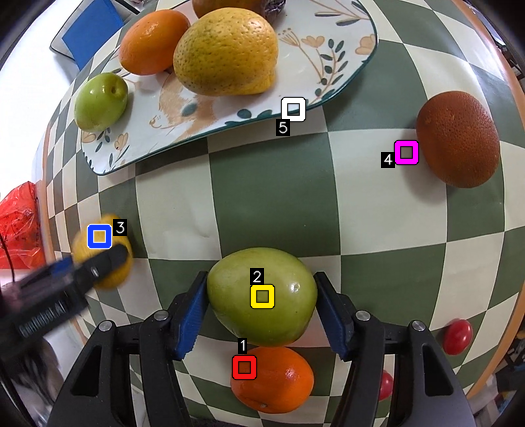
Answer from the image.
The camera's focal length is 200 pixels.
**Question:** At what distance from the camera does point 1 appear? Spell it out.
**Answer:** eleven centimetres

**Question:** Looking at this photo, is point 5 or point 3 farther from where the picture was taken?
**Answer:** point 3

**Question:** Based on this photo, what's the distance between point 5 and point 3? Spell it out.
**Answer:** sixteen centimetres

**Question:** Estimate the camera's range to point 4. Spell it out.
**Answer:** ten centimetres

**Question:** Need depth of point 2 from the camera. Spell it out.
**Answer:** eight centimetres

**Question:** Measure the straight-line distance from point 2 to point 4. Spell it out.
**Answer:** twelve centimetres

